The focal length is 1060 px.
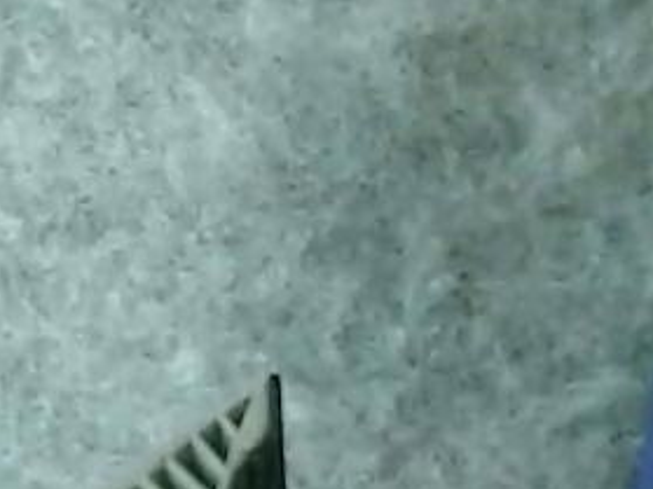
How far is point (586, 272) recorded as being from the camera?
0.478 feet

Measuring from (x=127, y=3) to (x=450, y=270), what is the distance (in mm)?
56

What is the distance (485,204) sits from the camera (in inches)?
5.70

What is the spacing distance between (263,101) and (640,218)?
2.12 inches

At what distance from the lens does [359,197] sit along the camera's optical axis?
5.71 inches

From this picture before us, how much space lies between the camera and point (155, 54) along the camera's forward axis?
144 millimetres

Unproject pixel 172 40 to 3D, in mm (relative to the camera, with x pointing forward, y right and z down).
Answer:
(143, -21, -27)

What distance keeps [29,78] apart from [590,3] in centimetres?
7.6

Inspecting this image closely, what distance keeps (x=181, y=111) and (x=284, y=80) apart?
0.57 inches

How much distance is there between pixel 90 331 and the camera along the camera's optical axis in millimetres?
148

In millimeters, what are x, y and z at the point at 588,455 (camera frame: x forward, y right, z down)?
(148, 37, 30)

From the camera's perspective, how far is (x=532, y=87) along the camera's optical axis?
143 millimetres

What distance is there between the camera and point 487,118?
144 millimetres

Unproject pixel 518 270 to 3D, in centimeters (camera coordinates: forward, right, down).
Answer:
(14.6, 2.6, 0.4)

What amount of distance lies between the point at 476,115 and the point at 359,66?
17 mm

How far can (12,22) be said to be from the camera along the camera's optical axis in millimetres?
144

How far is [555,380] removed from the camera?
0.147 metres

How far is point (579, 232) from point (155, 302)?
59 mm
